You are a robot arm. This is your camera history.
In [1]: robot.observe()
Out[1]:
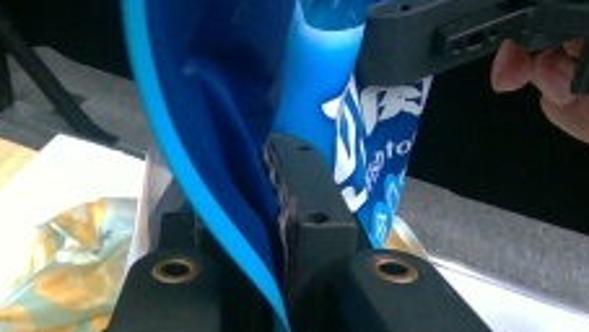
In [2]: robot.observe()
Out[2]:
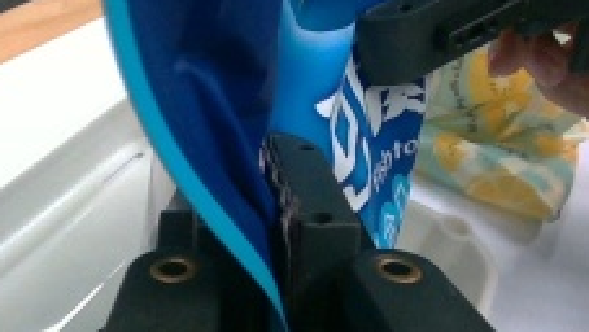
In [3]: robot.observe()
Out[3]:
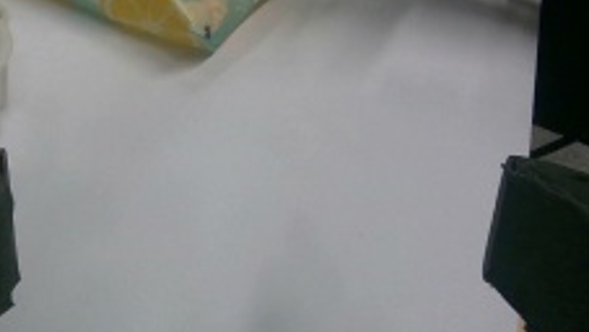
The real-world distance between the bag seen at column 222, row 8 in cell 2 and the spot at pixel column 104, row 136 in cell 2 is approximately 24 centimeters.
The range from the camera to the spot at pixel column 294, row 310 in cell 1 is 8 centimeters.
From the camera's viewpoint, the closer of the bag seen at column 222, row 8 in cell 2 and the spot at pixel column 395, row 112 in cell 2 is the bag seen at column 222, row 8 in cell 2.
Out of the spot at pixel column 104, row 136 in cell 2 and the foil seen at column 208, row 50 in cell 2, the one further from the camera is the spot at pixel column 104, row 136 in cell 2.
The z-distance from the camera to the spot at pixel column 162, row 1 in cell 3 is 24 centimeters.
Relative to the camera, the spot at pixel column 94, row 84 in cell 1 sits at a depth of 152 centimeters.
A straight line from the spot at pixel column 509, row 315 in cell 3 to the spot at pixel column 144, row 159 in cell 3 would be 14 centimeters long.
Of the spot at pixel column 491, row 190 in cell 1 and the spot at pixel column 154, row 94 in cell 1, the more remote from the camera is the spot at pixel column 491, row 190 in cell 1.
